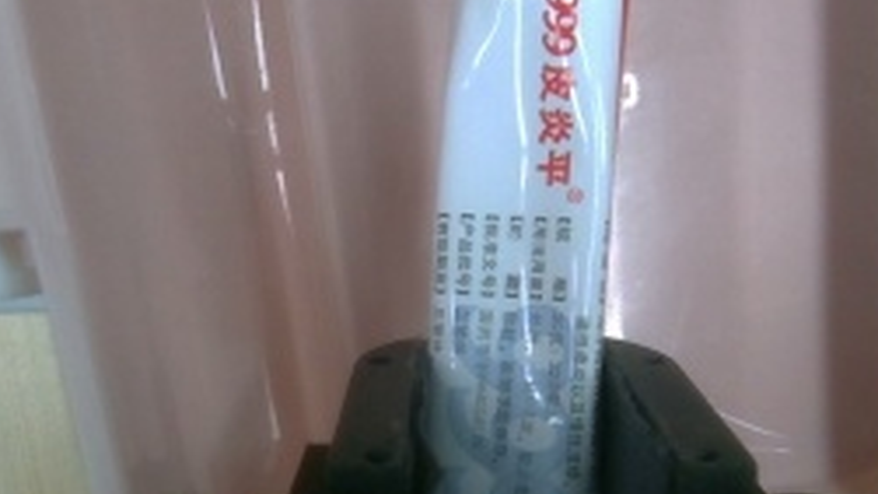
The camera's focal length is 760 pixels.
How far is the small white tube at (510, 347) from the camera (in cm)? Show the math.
True size ≈ 1.7 cm
Endpoints: (432, 344), (599, 351)
Size in the image = sqrt((599 - 432)^2 + (351 - 344)^2) = 167 px
Depth = focal length * true size / size in the image = 760 * 1.7 / 167 = 7.7 cm
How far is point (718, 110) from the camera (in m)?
0.179
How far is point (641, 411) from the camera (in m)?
0.075
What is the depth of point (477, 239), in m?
0.077
